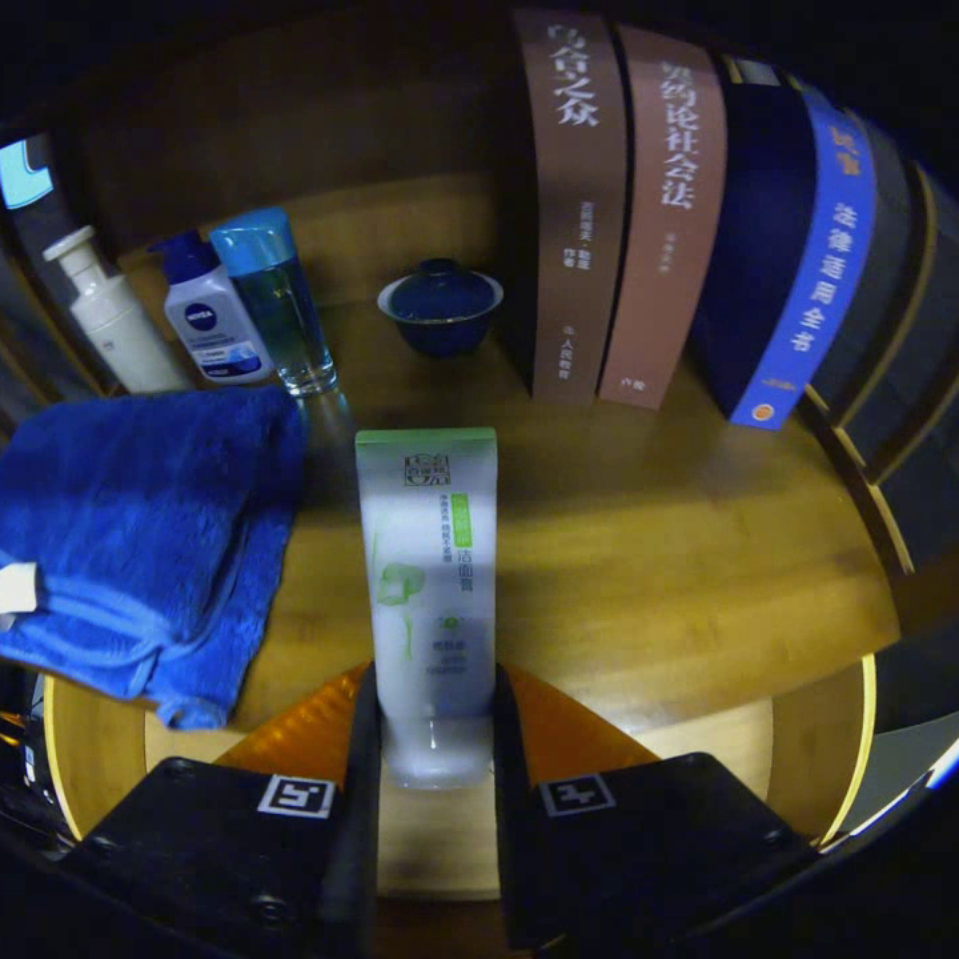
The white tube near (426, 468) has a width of 3.4 cm.
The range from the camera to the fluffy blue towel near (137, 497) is 15.0 cm.
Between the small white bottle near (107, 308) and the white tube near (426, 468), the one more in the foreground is the white tube.
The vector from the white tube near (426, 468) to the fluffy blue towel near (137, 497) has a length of 12.7 cm.
